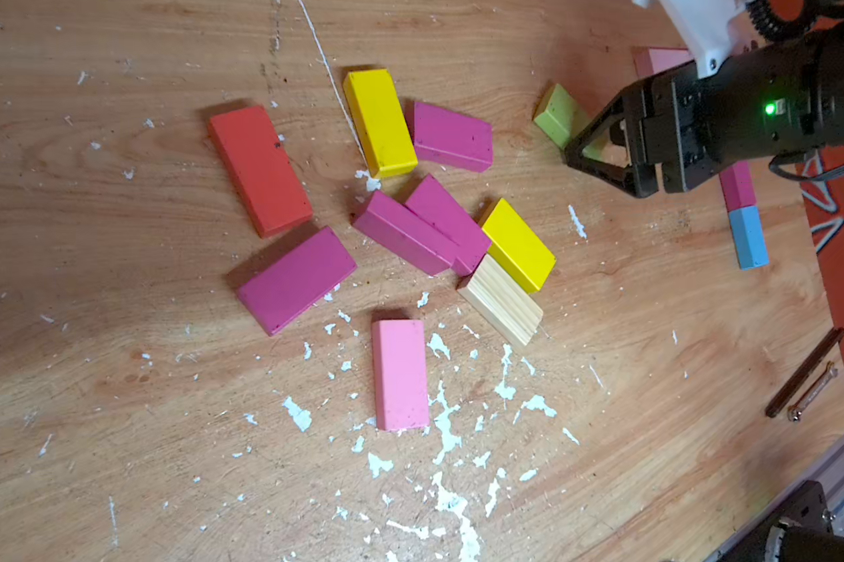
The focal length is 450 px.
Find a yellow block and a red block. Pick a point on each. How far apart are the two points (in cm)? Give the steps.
Yellow block: pixel (371, 87), depth ≈ 26.9 cm
Red block: pixel (251, 148), depth ≈ 23.5 cm
Gap across the image ≈ 7.6 cm
Depth gap = 26.9 - 23.5 = 3.4 cm
Straight-line distance = sqrt(gap across the image^2 + depth gap^2) = sqrt(7.6^2 + 3.4^2) = 8.3 cm
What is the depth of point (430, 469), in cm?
27.8
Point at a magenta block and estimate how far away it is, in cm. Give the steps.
Location: (304, 276)
Edges: (252, 315), (342, 244)
Size in pixels = sqrt((342 - 252)^2 + (315 - 244)^2) = 115 px
True size ≈ 6.0 cm
Depth = focal length * true size / size in pixels = 450 * 6.0 / 115 = 23.5 cm
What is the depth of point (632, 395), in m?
0.36
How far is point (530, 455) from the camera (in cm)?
31.3
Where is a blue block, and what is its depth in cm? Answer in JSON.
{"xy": [744, 220], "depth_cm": 43.9}
